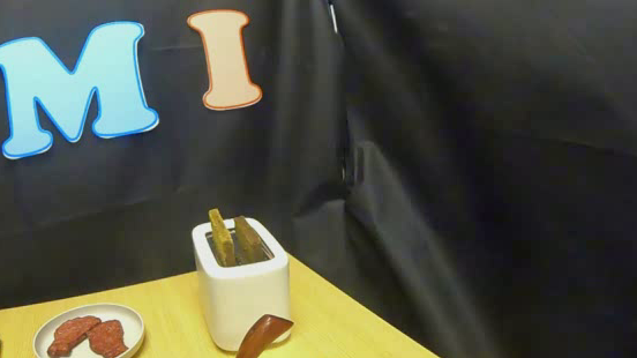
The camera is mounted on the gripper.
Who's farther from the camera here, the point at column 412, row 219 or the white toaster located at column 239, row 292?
The point at column 412, row 219.
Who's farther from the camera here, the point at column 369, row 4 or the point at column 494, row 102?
The point at column 369, row 4.
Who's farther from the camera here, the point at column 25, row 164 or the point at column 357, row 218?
The point at column 357, row 218.
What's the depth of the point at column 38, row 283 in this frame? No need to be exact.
0.58 meters.
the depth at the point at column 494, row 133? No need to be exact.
0.75 meters.
